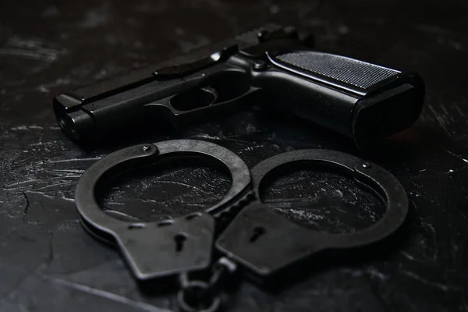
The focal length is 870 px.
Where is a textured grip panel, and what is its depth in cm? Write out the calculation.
Position in the image: (338, 68)
Edge pixels: (278, 55), (396, 74)
Size in pixels = √((396 − 278)² + (74 − 55)²) = 120 px
Physical size ≈ 6.4 cm
Depth = focal length × physical size / size in pixels = 870 × 6.4 / 120 = 46.4 cm
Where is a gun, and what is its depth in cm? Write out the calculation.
Position in the image: (247, 78)
Edge pixels: (54, 100), (422, 84)
Size in pixels = √((422 − 54)² + (100 − 84)²) = 368 px
Physical size ≈ 19.9 cm
Depth = focal length × physical size / size in pixels = 870 × 19.9 / 368 = 47.0 cm
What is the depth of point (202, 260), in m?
0.382
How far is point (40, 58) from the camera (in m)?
0.573
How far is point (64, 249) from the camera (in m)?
0.405
